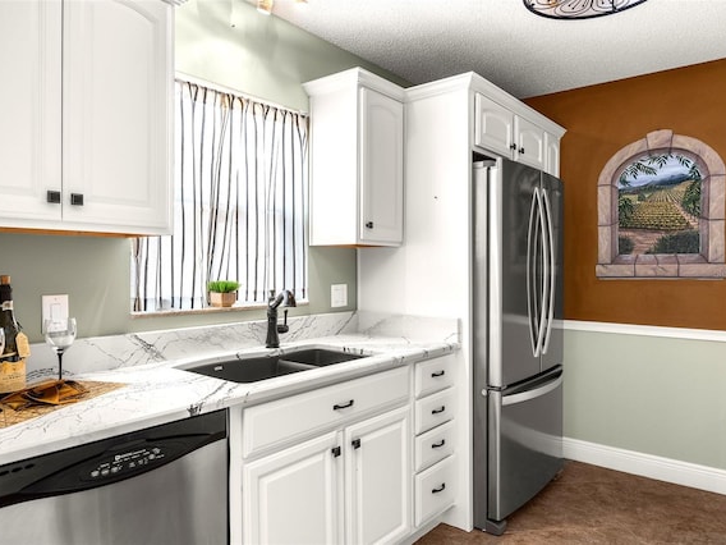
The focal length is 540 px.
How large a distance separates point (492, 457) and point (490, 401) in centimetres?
27

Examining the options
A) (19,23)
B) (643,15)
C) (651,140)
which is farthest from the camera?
(651,140)

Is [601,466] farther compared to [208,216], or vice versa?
[601,466]

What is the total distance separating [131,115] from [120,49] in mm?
202

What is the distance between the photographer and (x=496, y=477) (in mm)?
2610

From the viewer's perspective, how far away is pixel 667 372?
10.9ft

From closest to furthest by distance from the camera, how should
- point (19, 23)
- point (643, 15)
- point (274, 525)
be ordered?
point (19, 23), point (274, 525), point (643, 15)

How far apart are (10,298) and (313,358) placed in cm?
129

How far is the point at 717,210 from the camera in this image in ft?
10.4

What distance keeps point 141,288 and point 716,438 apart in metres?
3.27

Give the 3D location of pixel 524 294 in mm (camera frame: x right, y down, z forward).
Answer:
(838, 116, 2804)

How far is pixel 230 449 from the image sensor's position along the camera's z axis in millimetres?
1609

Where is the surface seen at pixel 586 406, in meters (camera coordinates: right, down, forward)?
(1.49, 0.89, 3.62)

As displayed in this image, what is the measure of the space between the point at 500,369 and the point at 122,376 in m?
1.69

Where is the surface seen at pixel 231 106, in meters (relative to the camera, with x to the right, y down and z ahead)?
(-0.60, -0.76, 2.45)

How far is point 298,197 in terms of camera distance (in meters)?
2.80

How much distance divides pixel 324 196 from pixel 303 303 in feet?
1.85

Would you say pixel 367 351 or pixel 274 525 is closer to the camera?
pixel 274 525

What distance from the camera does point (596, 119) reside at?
3.60 metres

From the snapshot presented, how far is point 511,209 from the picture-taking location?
2695 mm

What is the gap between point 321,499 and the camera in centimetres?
191

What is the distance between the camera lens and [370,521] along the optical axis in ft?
7.02

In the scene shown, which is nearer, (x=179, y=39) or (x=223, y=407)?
(x=223, y=407)
